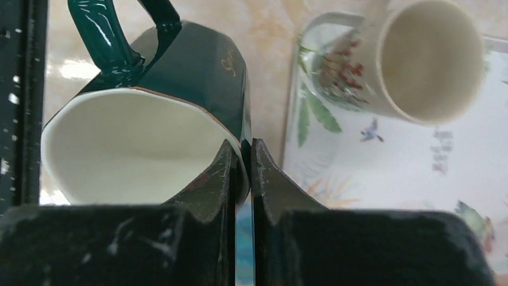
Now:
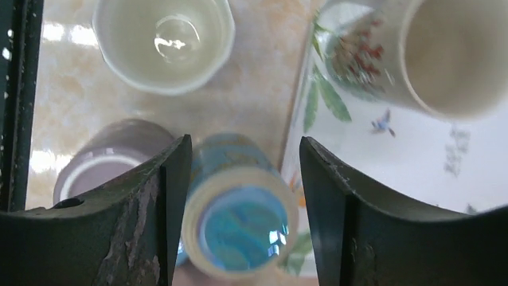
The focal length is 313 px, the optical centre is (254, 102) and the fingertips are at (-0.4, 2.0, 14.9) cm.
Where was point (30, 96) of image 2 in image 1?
[37, 137]
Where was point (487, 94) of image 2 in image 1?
[459, 100]
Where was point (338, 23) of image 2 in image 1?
[320, 43]
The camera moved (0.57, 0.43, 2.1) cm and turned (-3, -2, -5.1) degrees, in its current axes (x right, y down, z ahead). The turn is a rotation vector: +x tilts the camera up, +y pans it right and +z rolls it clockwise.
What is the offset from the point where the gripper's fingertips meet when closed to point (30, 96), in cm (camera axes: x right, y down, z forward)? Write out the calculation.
Same point in image 1: (37, 137)
Lens distortion: small
With the camera's turn undone = (37, 137) rotated by (3, 2, 5.1) degrees = (52, 101)
Shift in x = 52 - 30 = 22 px
Pixels from centre = 52 - 254 = -202 px
Depth = (focal length · move right - pixels from centre · move ahead) / shift = (313 · 0.57 - (-202) · 2.1) / 22 = (178.41 - (-424.2)) / 22 = 602.61 / 22 = 27.4 cm
Right of the camera ≈ -19.9 cm
Down from the camera ≈ -0.5 cm
Offset = (right, down, depth) - fingertips = (-19.9, -0.5, 27.4) - (-0.4, 2.0, 14.9) = (-19.5, -2.5, 12.5) cm
Would closing now pinch that exact spot? no
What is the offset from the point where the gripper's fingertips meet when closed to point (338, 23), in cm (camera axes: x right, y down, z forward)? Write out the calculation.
Same point in image 1: (320, 43)
Lens distortion: small
With the camera's turn undone = (320, 43) rotated by (3, 2, 5.1) degrees = (338, 32)
Shift in y = 32 - 23 = 9 px, too small to triangulate
Estimated depth ≈ 32.2 cm
Right of the camera = (x - centre x) · depth / focal length = (338 - 254) · 32.2 / 313 = 8.6 cm
Down from the camera = (y - centre y) · depth / focal length = (23 - 102) · 32.2 / 313 = -8.1 cm
Offset = (right, down, depth) - fingertips = (8.6, -8.1, 32.2) - (-0.4, 2.0, 14.9) = (9.0, -10.1, 17.3) cm
Would closing now pinch that exact spot? no
